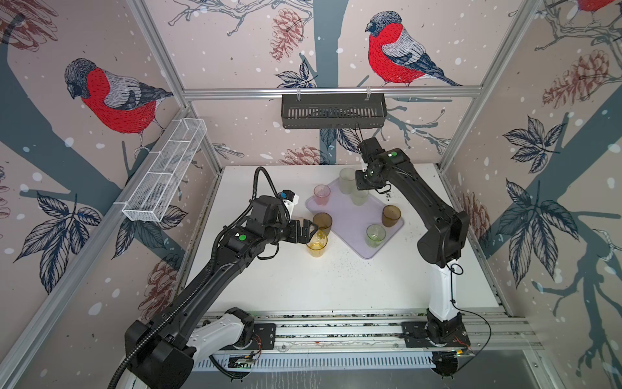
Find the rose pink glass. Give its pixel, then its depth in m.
(321, 192), 1.082 m
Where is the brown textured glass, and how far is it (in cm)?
(391, 214), 99.6 cm
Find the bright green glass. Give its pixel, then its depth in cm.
(375, 235), 96.3 cm
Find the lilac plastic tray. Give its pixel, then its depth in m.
(350, 218), 1.005 m
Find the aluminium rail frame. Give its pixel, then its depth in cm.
(488, 329), 69.2 cm
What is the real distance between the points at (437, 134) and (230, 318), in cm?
111.7
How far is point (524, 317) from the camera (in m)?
0.783
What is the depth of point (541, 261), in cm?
70.4
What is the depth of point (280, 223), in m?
0.647
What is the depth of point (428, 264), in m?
0.579
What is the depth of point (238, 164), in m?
1.252
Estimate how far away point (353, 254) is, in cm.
92.4
